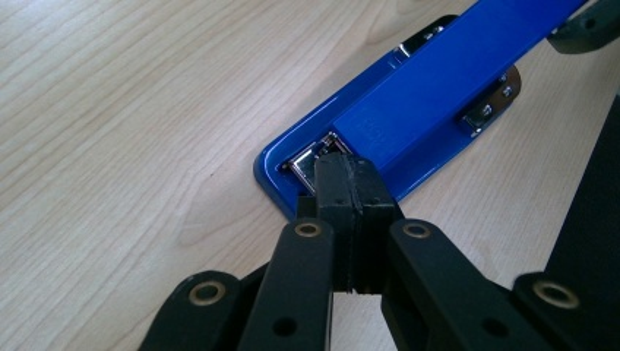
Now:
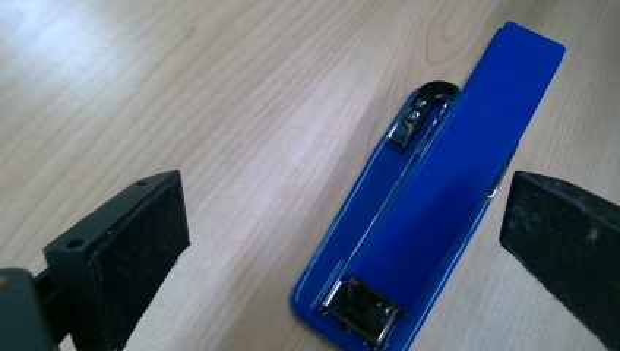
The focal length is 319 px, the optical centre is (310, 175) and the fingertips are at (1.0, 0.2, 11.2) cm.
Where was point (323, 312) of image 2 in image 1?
[287, 172]
